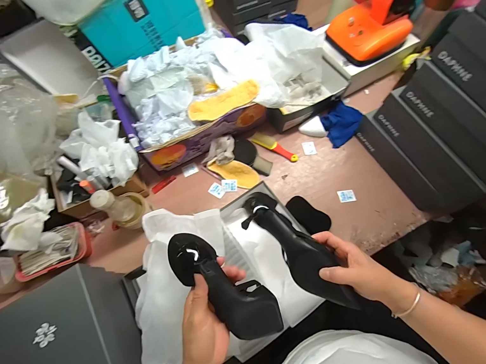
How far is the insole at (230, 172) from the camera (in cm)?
68.3
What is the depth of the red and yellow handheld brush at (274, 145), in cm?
71.9
